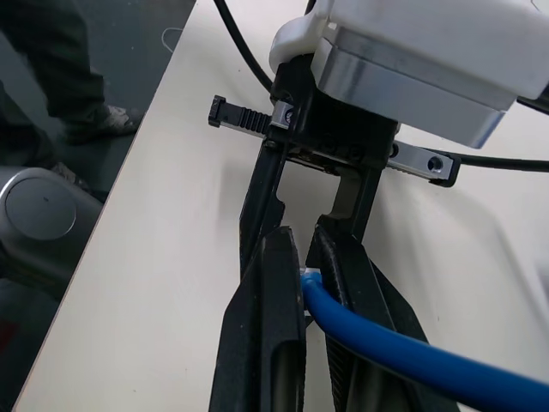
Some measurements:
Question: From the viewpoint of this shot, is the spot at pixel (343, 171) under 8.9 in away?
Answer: Yep

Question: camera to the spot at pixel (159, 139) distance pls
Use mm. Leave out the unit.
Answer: 194

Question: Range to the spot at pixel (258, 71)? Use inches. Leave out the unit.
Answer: 8.0

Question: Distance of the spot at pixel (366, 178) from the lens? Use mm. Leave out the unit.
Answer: 124

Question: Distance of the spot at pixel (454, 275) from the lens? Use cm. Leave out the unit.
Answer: 19.0

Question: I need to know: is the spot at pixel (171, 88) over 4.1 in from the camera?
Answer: Yep

